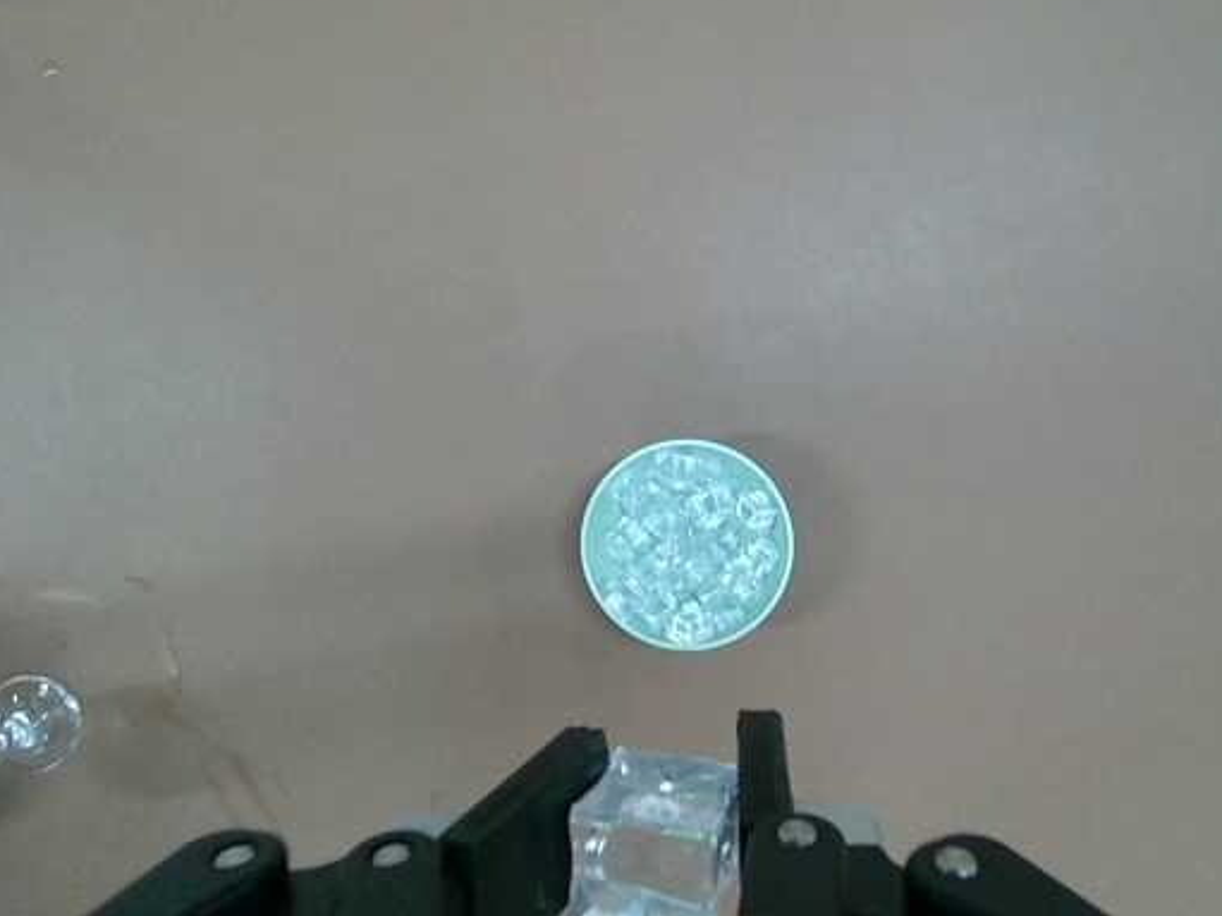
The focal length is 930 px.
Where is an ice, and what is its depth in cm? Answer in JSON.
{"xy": [689, 548], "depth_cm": 60.3}
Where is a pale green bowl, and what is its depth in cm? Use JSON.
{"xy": [596, 541], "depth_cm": 59.9}
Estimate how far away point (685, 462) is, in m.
0.592
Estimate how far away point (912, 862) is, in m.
0.111
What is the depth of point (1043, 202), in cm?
61.1
